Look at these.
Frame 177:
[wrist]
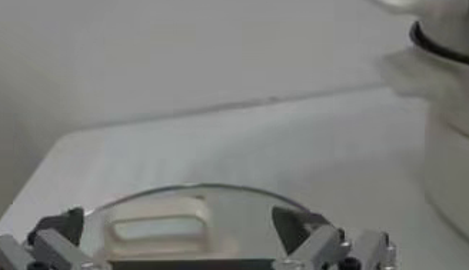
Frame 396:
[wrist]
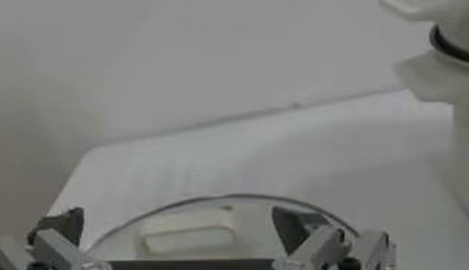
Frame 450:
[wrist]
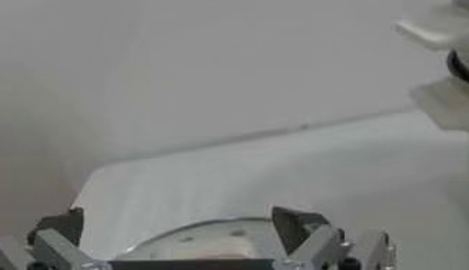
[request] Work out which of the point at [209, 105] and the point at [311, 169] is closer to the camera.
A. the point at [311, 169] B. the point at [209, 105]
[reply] A
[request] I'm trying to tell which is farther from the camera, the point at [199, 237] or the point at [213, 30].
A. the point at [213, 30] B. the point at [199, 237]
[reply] A
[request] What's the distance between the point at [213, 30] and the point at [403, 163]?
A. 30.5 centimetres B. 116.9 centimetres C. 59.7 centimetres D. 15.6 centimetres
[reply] A
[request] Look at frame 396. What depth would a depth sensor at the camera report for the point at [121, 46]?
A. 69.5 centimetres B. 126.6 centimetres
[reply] A
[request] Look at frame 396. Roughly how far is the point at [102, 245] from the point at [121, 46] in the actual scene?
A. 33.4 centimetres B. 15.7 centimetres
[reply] A
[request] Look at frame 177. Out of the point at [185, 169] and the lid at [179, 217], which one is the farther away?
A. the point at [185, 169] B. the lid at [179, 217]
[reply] A
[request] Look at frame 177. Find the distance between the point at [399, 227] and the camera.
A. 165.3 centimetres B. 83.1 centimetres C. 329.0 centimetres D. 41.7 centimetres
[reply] D
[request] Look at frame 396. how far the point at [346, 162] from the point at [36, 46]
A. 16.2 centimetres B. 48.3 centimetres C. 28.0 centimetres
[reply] B
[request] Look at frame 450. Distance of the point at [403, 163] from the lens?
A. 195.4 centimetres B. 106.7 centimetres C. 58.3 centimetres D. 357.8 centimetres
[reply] C
